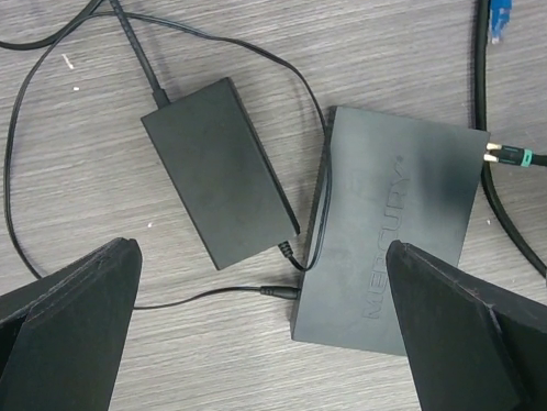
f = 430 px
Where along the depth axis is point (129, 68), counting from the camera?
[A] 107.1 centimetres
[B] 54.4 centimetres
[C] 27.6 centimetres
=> C
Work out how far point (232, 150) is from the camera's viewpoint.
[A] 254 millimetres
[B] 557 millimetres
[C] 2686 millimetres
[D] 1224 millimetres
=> A
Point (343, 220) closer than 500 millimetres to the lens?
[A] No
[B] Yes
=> B
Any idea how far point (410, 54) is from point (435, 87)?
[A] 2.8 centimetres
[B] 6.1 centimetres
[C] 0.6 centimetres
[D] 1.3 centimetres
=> A
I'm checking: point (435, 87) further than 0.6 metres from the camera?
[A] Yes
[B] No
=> B
